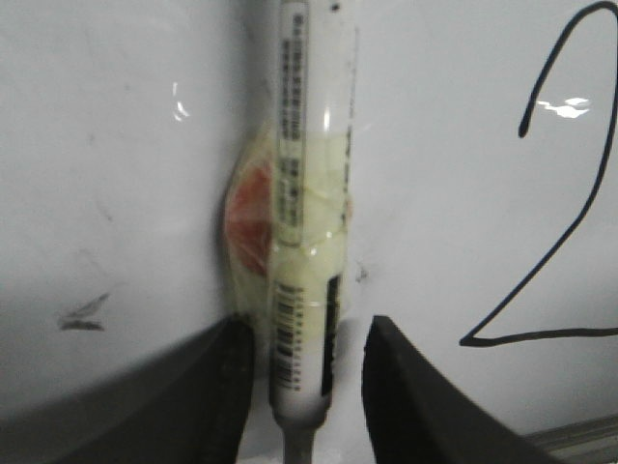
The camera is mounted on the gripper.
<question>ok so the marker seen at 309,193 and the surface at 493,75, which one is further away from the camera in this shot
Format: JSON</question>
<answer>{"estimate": "surface at 493,75"}</answer>
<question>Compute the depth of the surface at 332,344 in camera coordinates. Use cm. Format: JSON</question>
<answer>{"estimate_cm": 9.3}</answer>
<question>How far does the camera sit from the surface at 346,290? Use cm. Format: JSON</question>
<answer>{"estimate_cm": 11.6}</answer>
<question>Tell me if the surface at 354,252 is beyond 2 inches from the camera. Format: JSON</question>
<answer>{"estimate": true}</answer>
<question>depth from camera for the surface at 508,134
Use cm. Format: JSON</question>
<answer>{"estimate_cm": 11.1}</answer>
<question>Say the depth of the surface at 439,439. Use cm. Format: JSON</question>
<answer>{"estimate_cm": 7.1}</answer>
